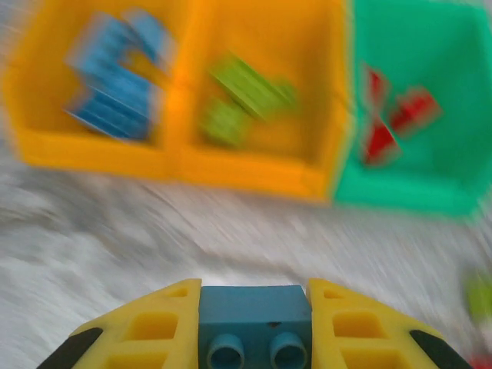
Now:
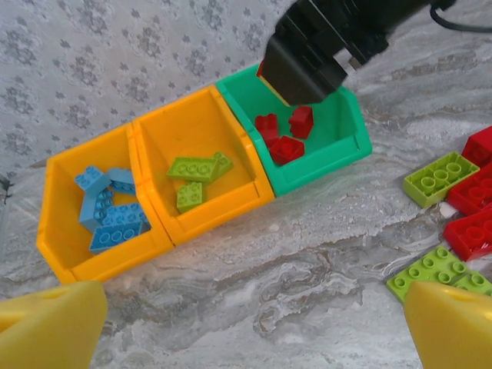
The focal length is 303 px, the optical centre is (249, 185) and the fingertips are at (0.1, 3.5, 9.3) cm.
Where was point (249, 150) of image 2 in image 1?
[339, 130]
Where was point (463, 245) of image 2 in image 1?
out of view
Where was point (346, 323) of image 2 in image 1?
out of view
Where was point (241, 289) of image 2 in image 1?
[220, 276]
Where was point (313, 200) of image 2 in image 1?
[361, 223]
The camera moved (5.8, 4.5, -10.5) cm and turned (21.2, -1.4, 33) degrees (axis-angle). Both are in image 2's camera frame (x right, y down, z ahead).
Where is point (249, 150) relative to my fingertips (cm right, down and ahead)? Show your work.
Same point in image 1: (339, 130)
Lens distortion: small
Corrected for the turn = (339, 130) rotated by (-21.2, 1.4, -33) degrees = (332, 195)
Shift in x = 332 - 249 = 83 px
Pixels from centre = 332 - 249 = 83 px
Depth = (focal length · move right - pixels from centre · move ahead) / shift = (303 · 5.8 - 83 · (-10.5)) / 83 = (1757.4 - (-871.5)) / 83 = 2628.9 / 83 = 31.7 cm
Right of the camera = (x - centre x) · depth / focal length = (249 - 249) · 31.7 / 303 = 0.0 cm
Down from the camera = (y - centre y) · depth / focal length = (150 - 185) · 31.7 / 303 = -3.7 cm
Offset = (right, down, depth) - fingertips = (0.0, -3.7, 31.7) - (0.1, 3.5, 9.3) = (-0.1, -7.2, 22.4) cm
Is that point where the fingertips would close? no
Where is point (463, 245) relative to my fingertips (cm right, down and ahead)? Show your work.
Same point in image 1: out of view, so can't triangulate
Estimated depth ≈ 25.7 cm
Right of the camera ≈ 18.4 cm
Down from the camera ≈ 5.2 cm
Offset = (right, down, depth) - fingertips = (18.4, 5.2, 25.7) - (0.1, 3.5, 9.3) = (18.3, 1.7, 16.4) cm
Is that point where the fingertips would close? no
